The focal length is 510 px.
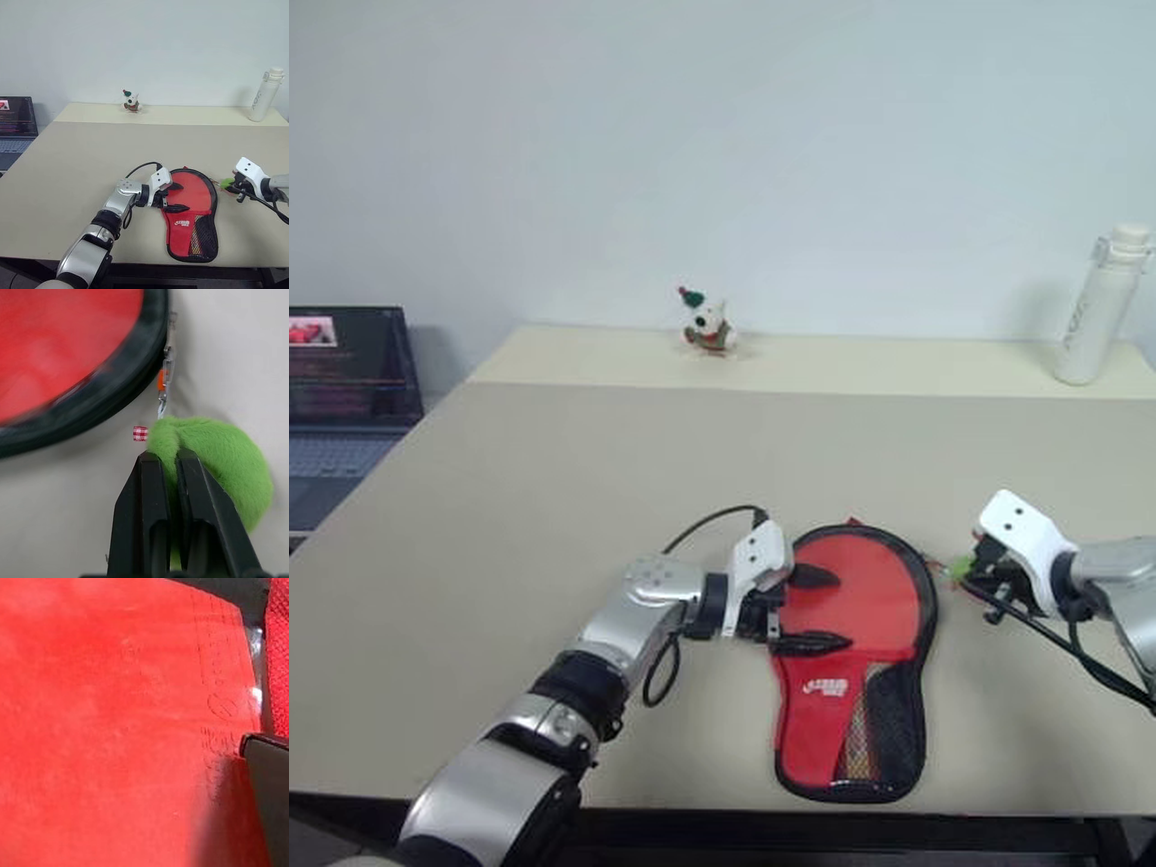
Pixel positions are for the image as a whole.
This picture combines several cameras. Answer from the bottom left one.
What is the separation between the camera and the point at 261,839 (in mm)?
104

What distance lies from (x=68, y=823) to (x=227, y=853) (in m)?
0.031

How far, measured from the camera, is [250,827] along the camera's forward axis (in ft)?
0.347

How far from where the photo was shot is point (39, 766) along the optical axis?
0.107 meters

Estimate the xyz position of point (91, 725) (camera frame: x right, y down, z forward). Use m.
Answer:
(-0.012, 0.001, 0.116)

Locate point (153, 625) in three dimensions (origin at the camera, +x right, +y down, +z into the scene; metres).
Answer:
(0.002, -0.025, 0.136)

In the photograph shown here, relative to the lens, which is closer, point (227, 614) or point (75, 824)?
point (75, 824)

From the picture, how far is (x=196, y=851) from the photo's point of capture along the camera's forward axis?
0.101 metres

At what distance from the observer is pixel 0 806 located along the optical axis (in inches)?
3.97

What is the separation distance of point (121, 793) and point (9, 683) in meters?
0.039

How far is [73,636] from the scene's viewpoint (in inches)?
5.14

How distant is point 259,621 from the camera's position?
13.8cm

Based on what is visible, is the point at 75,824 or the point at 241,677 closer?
the point at 75,824

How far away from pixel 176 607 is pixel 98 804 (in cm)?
6.2

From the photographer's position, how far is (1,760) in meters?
0.107

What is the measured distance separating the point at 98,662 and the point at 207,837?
5.0 cm

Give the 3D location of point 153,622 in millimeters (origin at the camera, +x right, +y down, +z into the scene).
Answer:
(2, -26, 137)

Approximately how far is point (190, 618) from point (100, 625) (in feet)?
0.078

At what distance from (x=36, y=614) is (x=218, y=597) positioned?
0.161ft

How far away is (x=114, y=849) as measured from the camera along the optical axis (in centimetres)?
9.9
